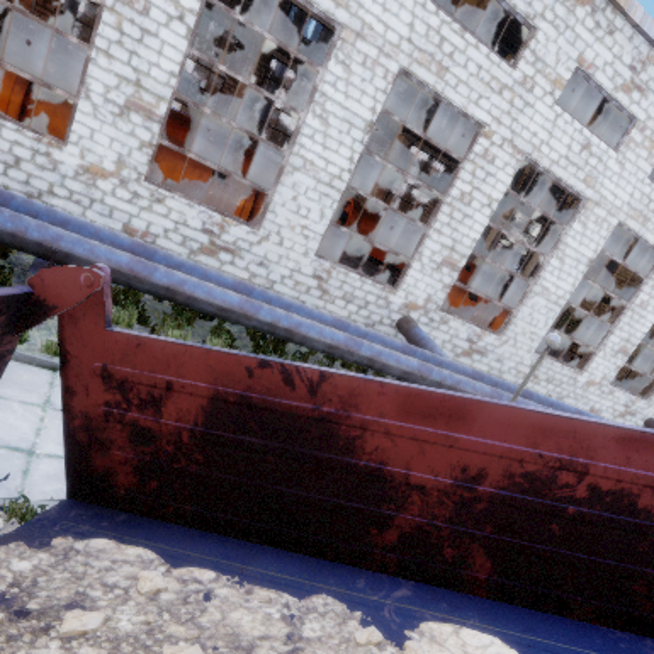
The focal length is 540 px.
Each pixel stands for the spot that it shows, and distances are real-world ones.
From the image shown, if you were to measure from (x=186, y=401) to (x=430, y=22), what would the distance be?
526 inches

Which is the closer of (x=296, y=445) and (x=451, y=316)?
(x=296, y=445)

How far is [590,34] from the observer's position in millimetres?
15126

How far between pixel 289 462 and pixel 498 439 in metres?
1.40

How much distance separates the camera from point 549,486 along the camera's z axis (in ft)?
10.2

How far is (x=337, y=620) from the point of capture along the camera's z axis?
9.90 ft

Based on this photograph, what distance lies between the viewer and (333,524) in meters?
3.60

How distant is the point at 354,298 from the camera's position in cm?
1650

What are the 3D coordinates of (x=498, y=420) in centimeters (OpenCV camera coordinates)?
(105, 58, 316)

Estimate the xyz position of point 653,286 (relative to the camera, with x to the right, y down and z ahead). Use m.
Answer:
(12.10, -1.46, 19.27)

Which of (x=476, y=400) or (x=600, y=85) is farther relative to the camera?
(x=600, y=85)

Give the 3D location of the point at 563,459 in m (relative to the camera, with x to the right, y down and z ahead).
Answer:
(1.43, 0.81, 3.07)

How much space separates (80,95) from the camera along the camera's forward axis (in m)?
13.1

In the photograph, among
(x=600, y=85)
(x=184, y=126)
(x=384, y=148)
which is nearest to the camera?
(x=600, y=85)

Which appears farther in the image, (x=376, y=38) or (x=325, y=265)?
(x=325, y=265)

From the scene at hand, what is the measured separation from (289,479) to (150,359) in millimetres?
1235

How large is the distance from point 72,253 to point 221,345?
298 centimetres

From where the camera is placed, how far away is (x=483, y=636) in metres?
2.95

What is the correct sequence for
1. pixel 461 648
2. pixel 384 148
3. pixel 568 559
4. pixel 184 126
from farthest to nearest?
pixel 384 148 > pixel 184 126 > pixel 568 559 > pixel 461 648

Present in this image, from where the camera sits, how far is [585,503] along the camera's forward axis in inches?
121

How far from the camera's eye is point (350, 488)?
3.52 metres

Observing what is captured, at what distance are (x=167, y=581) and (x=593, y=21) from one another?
17.2 metres

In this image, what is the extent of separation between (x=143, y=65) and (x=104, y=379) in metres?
11.1
